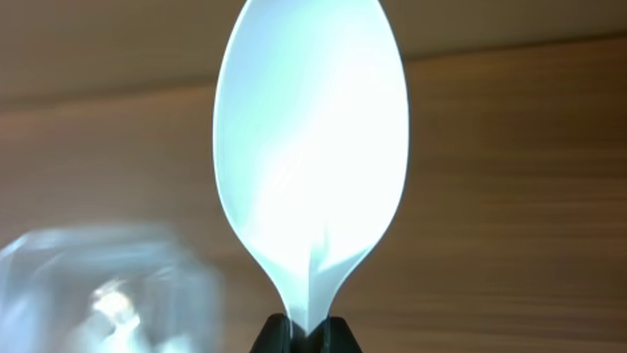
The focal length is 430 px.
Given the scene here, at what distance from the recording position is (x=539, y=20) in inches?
14.68

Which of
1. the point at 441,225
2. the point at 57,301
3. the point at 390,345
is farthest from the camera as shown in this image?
the point at 57,301

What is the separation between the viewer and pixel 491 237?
1.091ft

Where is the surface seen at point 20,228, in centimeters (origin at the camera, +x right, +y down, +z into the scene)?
(-28.4, 5.0, 41.0)

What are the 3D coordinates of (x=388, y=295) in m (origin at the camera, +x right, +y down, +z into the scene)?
(0.057, 0.091, 0.330)

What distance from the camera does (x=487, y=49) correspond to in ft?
1.293

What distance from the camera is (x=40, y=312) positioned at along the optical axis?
0.374 meters

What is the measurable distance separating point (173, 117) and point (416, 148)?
0.236m

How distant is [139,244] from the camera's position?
38.2 centimetres

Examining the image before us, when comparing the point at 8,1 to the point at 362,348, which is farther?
the point at 8,1

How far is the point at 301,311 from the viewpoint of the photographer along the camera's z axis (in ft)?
0.288

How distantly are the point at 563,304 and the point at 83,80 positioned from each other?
48.7cm

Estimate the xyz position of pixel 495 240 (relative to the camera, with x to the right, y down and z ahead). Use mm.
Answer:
(139, 49, 331)

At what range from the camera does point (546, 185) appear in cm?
34.0

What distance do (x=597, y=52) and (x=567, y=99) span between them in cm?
5.4

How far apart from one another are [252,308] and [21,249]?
9.33 inches

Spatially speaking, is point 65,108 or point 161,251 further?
point 65,108

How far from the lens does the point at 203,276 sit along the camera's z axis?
361mm

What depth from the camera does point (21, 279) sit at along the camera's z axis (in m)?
0.389

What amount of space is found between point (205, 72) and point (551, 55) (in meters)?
0.323

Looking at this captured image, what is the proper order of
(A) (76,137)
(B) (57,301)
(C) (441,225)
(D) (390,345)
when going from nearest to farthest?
(D) (390,345), (C) (441,225), (B) (57,301), (A) (76,137)
